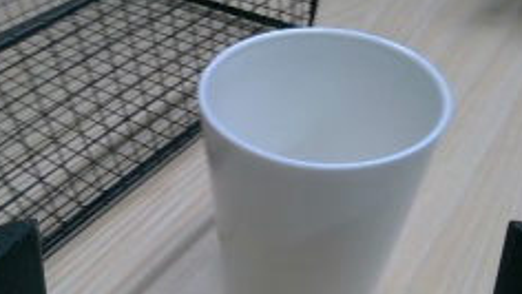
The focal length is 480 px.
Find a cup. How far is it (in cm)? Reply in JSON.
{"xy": [321, 186], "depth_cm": 12.1}
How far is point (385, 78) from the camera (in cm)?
16.3
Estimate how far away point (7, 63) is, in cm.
35.3
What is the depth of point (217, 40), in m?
0.363
